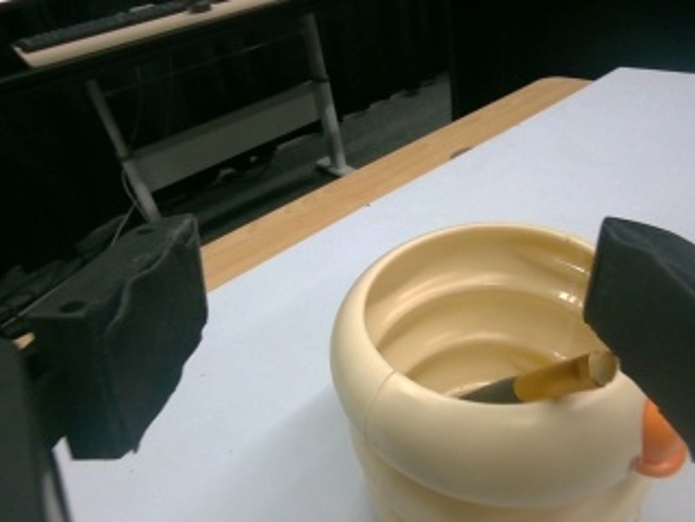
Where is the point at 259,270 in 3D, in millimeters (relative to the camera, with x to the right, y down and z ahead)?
(-65, 7, 354)

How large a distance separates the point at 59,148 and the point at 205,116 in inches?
18.31

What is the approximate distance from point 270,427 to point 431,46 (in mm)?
2638

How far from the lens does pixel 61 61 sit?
0.87 m

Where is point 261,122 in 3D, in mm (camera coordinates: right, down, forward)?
(-313, -504, 1733)

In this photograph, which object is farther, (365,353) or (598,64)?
(598,64)

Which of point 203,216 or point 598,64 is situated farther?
point 203,216

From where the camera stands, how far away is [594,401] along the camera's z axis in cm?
10.8

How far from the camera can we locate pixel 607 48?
982 millimetres

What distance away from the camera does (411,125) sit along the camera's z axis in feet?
7.28

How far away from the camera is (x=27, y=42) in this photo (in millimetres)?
1141

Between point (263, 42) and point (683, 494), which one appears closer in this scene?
point (683, 494)

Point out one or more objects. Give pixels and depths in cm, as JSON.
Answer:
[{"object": "orange knob", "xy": [656, 446], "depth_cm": 10.8}, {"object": "pot", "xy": [468, 359], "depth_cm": 20.8}]

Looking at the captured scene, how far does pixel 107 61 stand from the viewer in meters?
0.89

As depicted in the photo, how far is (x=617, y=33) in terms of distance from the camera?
94.5 cm

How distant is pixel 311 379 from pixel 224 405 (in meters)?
0.05

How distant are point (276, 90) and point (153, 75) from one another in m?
0.44

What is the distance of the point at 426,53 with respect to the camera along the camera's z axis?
2514 mm
